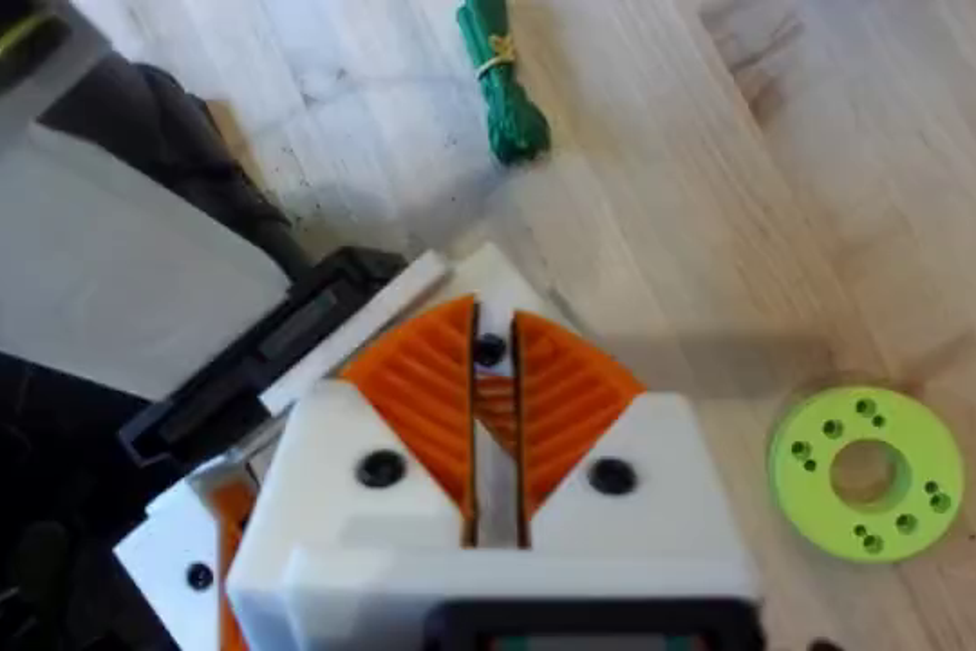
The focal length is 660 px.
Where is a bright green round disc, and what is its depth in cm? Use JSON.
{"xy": [877, 530], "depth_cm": 33.2}
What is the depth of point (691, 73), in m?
0.37
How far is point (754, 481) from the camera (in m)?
0.36
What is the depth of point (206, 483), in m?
0.23
